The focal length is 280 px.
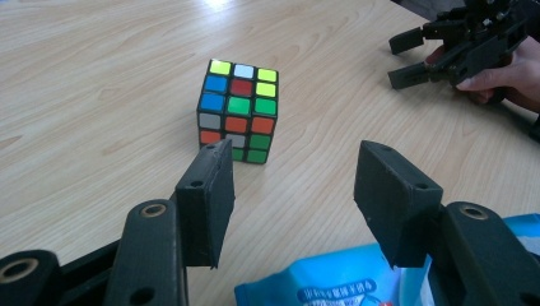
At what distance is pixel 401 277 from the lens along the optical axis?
0.434 ft

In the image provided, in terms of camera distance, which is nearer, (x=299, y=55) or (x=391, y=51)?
(x=299, y=55)

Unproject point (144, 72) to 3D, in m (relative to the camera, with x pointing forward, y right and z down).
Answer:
(0.279, -0.127, -0.082)

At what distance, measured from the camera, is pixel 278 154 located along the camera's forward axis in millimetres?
247

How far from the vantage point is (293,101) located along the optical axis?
29.2 cm

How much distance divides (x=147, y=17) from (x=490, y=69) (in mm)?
402

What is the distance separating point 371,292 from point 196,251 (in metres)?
0.090

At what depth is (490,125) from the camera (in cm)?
33.3

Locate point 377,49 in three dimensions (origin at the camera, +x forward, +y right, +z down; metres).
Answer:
(0.390, 0.152, -0.148)

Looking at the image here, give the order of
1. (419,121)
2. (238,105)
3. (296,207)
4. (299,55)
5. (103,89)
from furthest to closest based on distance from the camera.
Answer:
(299,55) > (419,121) > (103,89) > (296,207) > (238,105)

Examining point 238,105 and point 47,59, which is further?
point 47,59

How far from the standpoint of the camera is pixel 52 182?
196mm

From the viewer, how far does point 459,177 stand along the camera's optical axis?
0.271m

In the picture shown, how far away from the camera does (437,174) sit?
0.268 meters

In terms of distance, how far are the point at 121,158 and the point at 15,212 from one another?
0.071 meters

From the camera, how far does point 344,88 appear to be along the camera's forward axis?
0.321 metres

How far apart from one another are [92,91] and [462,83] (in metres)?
0.382

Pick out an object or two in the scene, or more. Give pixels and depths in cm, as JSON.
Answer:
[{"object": "cube", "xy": [237, 110], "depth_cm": 19.1}, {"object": "wipes pack", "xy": [331, 281], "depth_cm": 12.8}]
